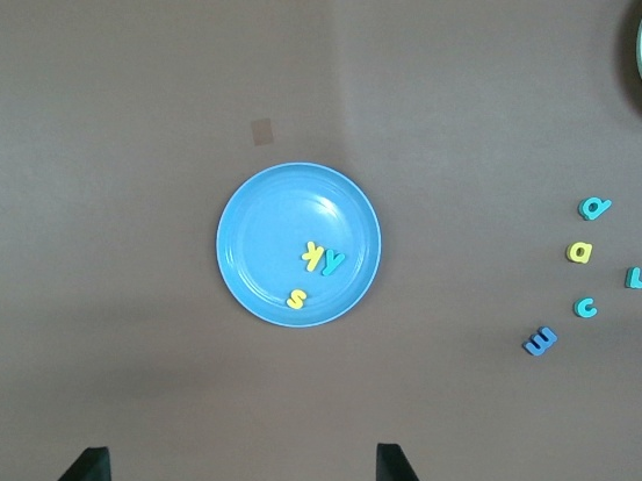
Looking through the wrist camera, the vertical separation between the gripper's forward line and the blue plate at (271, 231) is 0.092 meters up.
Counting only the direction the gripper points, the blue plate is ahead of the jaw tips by 0.401 meters.
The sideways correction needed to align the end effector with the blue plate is 0.006 meters to the right.
